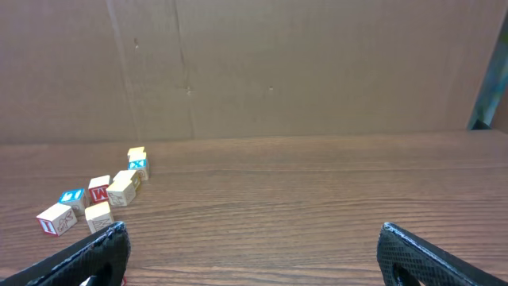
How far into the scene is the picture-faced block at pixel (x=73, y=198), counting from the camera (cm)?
38.9 centimeters

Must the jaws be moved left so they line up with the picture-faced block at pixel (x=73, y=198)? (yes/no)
yes

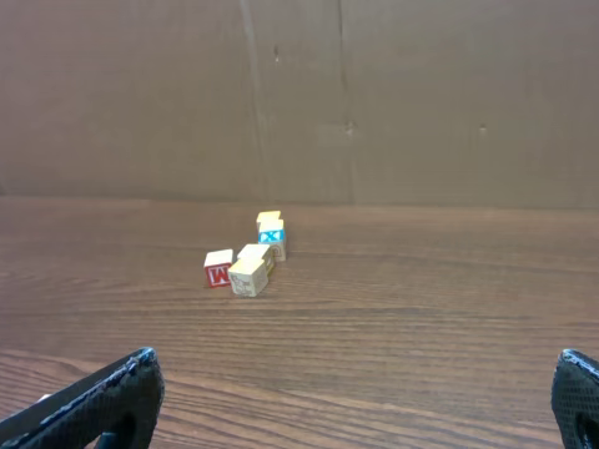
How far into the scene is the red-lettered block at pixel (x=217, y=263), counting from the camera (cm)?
45.4 centimeters

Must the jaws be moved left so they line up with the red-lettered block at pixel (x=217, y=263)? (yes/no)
yes

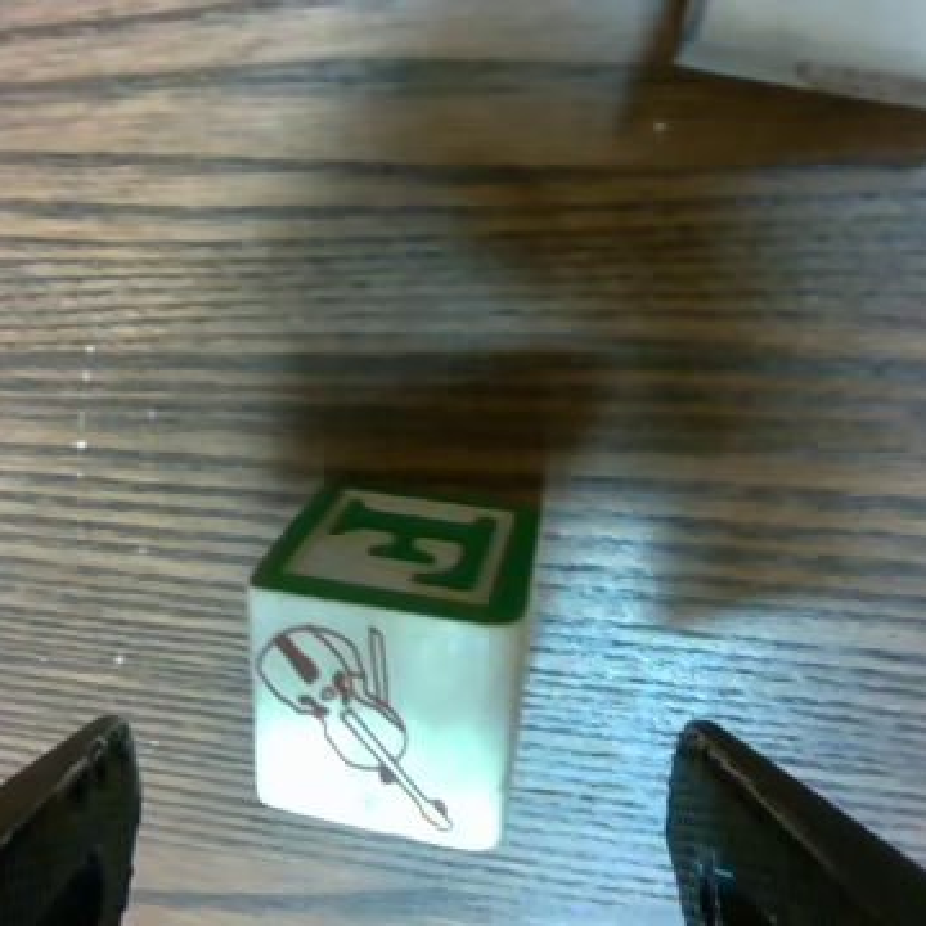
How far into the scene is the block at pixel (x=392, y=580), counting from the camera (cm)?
9.0 centimeters

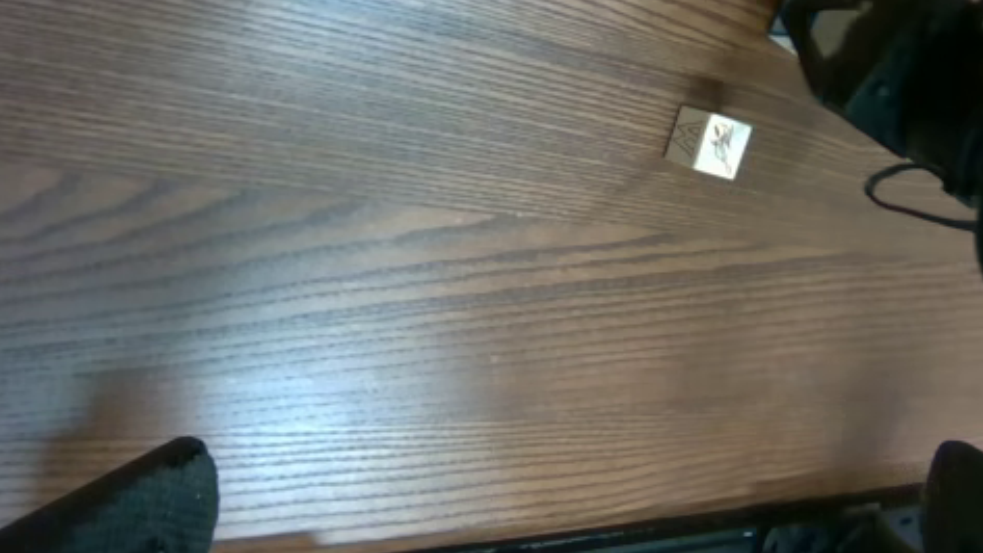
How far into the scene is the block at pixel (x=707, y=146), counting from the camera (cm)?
35.4 centimeters

